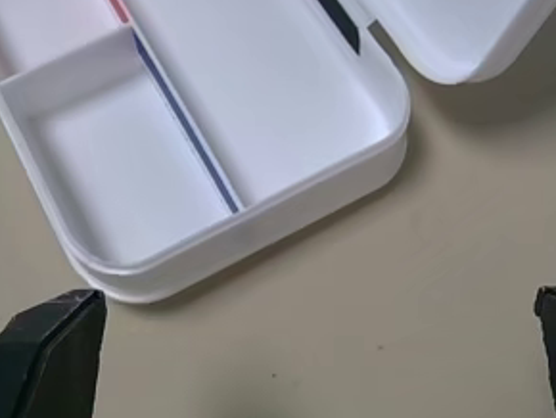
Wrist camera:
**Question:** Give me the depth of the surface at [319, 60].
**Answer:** ~18.6 cm

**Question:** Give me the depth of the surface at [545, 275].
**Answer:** ~16.1 cm

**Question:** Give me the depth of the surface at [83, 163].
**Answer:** ~18.2 cm

